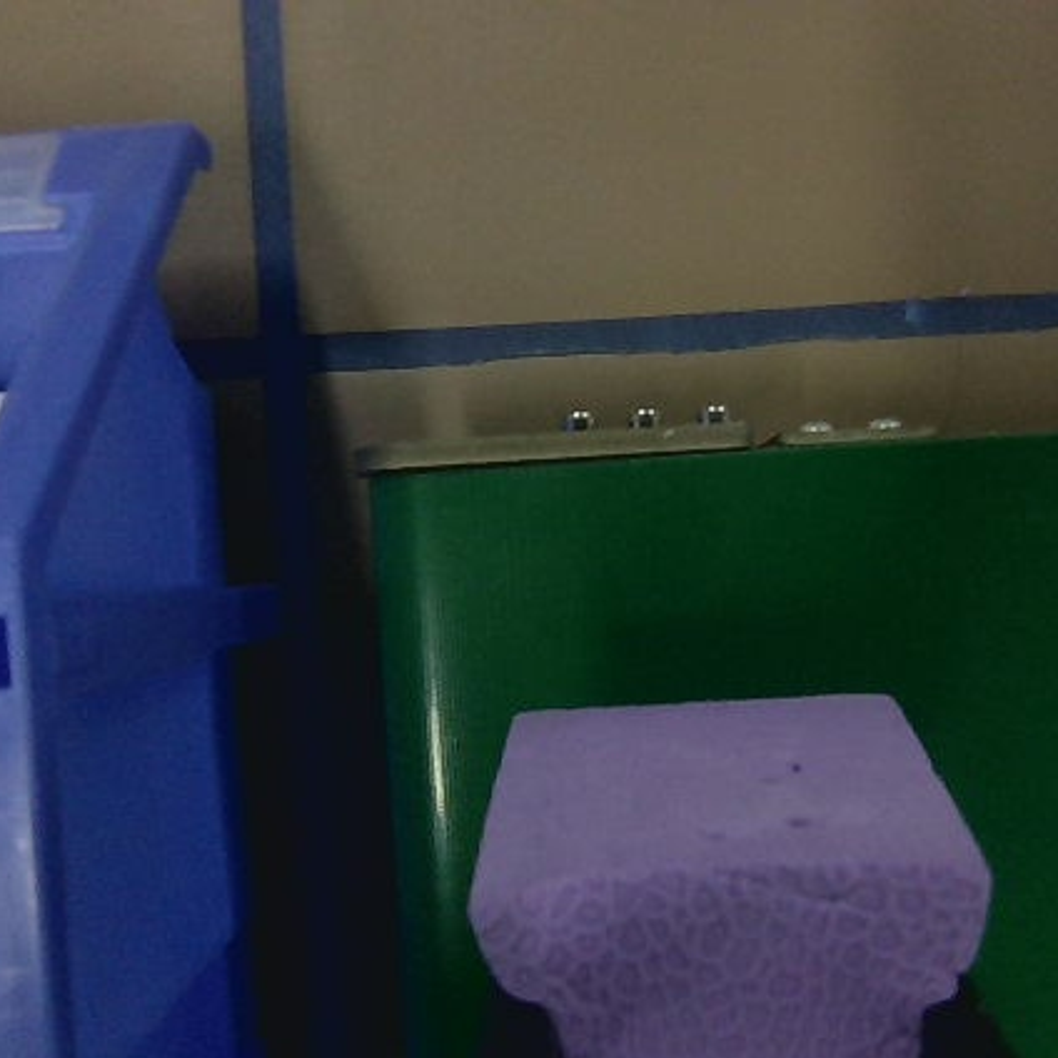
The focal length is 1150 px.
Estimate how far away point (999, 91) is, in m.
0.296
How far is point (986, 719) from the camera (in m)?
0.229
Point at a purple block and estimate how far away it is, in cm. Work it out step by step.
Pixel: (734, 892)
Opposite edges: (482, 946), (976, 946)
Size in pixels = 976 - 482 = 494 px
Physical size ≈ 5.7 cm
Distance = focal length * physical size / size in pixels = 1150 * 5.7 / 494 = 13.3 cm
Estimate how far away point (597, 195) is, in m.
0.294
